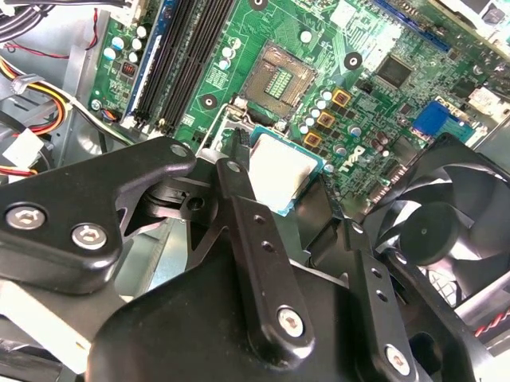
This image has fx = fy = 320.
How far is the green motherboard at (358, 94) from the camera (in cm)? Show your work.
Physical size ≈ 18.5 cm
Edges: (220, 36), (471, 142)
Size in the image = sqrt((471 - 220)^2 + (142 - 36)^2) = 272 px
Distance from the camera = focal length * physical size / size in the image = 320 * 18.5 / 272 = 21.8 cm
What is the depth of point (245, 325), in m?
0.065
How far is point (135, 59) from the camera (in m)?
0.208
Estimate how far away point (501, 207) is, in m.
0.146
